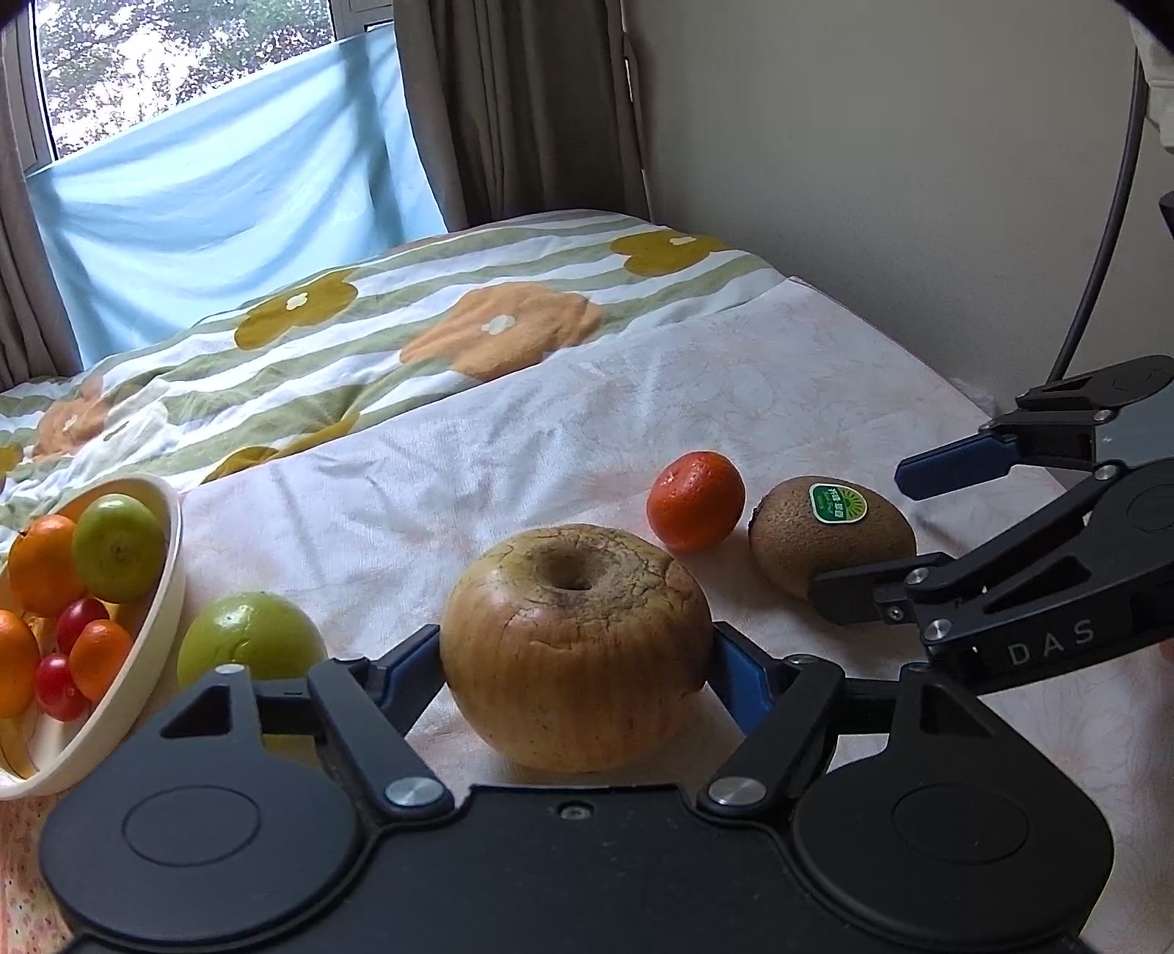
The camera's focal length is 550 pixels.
<question>In the horizontal range covered by the big wrinkled brown apple at (577, 646) and the green apple at (250, 646), is the green apple at (250, 646) at the right or left end?</question>
<answer>left</answer>
<question>Scanning the photo from the right edge inward, does the big wrinkled brown apple at (577, 646) show up earlier than the green apple at (250, 646)?</question>
<answer>yes</answer>
